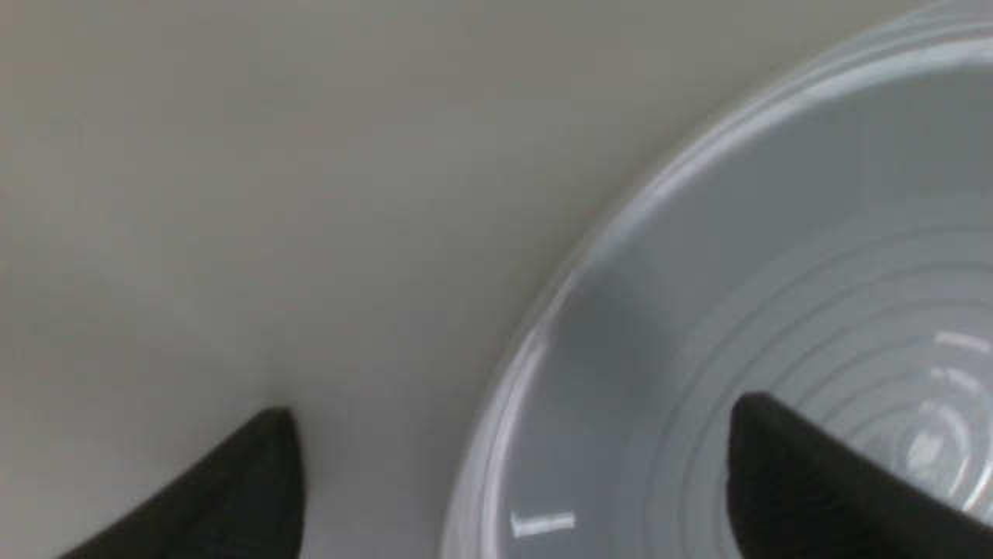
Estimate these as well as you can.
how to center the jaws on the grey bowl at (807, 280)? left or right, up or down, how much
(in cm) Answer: 5.4 centimetres to the right and 2.5 centimetres up to line up with the grey bowl at (807, 280).
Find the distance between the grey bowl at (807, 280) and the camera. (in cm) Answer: Its depth is about 13.1 centimetres.
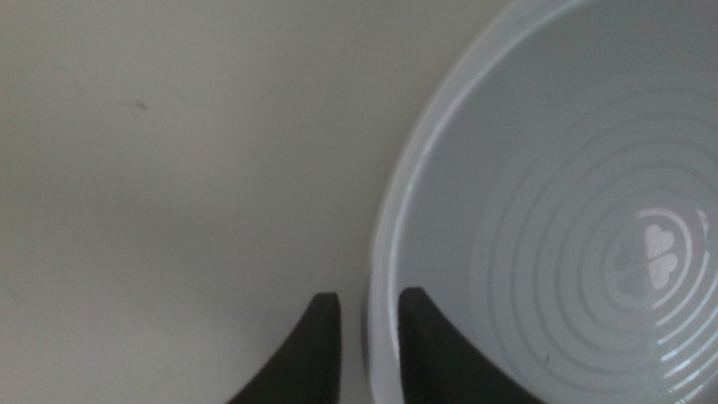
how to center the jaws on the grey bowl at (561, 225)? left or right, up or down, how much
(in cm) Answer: 5.9 centimetres to the right and 0.8 centimetres up to line up with the grey bowl at (561, 225).
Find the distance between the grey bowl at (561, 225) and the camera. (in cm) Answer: Its depth is about 15.9 centimetres.
